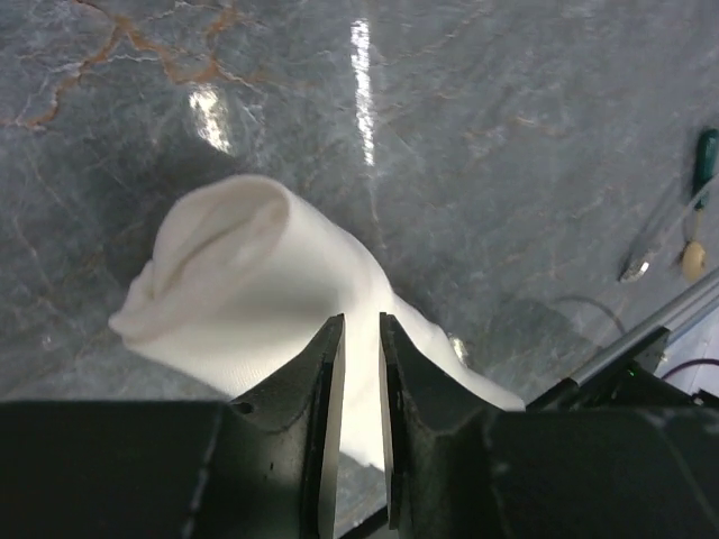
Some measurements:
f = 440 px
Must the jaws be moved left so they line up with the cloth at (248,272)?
yes
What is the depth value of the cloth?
5.0 in
